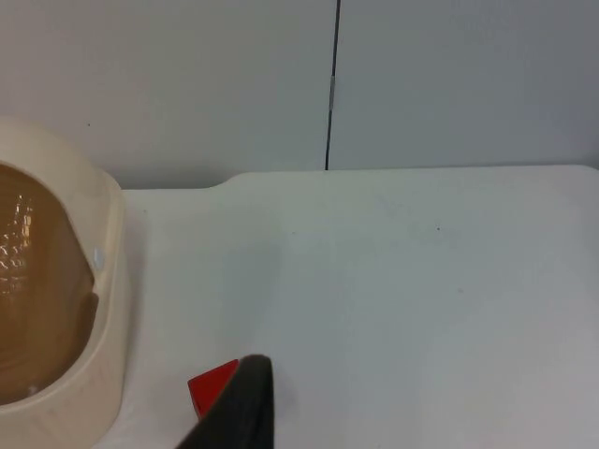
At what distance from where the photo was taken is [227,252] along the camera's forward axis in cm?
66.0

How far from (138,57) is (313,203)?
262mm

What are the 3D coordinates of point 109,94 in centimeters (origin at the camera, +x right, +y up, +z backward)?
(-21.4, 16.6, -64.9)

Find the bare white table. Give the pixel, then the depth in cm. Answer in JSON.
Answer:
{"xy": [421, 282], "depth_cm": 63.6}

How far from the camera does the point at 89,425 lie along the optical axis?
47.6cm

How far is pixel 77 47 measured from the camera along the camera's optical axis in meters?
0.60

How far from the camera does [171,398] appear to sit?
1.762 feet

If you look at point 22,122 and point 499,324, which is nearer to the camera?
point 22,122

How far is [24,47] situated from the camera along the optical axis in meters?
0.60

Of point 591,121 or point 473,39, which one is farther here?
point 591,121

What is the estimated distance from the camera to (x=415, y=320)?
0.60 m

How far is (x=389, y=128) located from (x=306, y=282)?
22.8 centimetres

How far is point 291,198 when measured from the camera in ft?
2.37

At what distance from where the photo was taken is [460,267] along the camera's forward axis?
651 millimetres

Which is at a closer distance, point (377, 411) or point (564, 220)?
point (377, 411)

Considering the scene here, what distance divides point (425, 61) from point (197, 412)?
0.44 metres

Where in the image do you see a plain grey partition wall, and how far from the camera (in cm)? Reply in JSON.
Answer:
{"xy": [187, 85], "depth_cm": 64.5}

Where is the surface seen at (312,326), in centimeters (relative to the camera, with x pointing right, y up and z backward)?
(1.4, -9.0, -59.3)

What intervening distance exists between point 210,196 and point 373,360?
29.8cm
